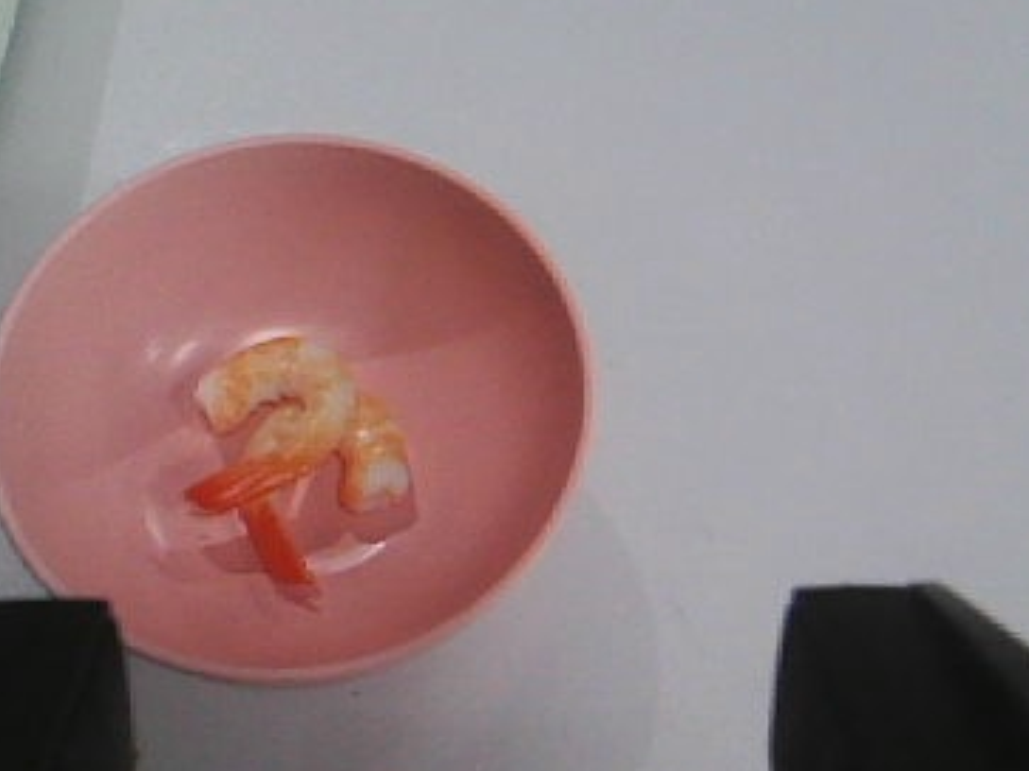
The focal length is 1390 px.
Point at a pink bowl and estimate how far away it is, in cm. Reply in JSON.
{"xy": [352, 245], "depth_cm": 35.6}
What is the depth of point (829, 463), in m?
0.366
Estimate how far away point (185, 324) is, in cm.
35.5
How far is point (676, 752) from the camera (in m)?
0.328
